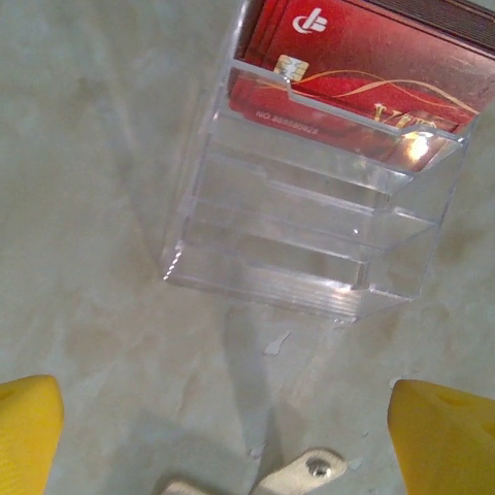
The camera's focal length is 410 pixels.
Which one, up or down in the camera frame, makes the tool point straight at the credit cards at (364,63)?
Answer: up
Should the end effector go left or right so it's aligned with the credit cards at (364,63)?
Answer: right
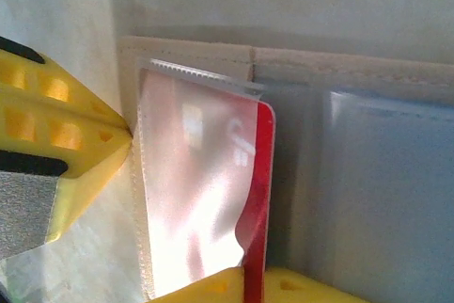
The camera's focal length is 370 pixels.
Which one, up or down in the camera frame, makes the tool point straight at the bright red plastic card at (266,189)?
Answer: up
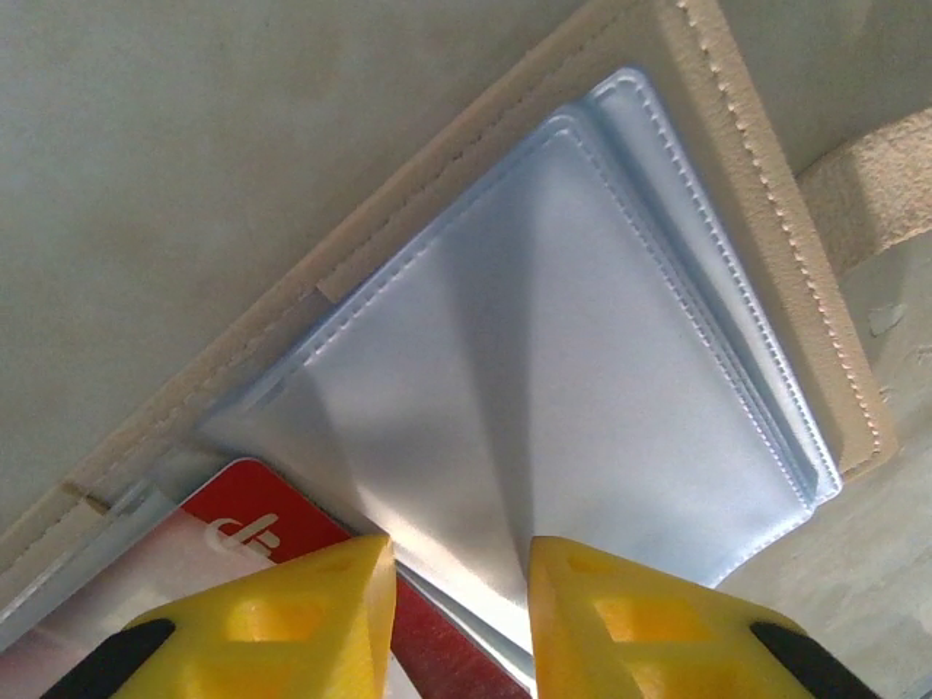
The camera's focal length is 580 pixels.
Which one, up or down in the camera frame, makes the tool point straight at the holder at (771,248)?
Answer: up
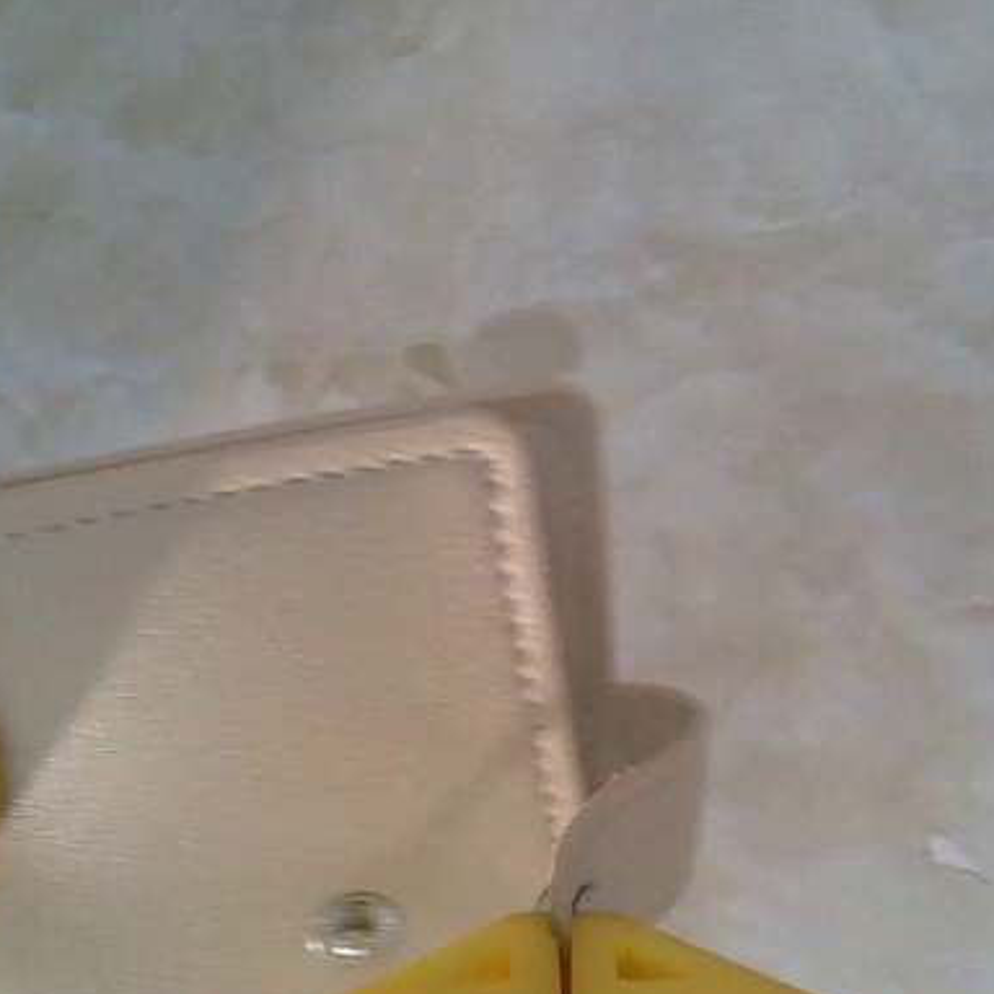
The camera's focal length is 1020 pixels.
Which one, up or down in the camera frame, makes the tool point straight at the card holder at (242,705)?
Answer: up
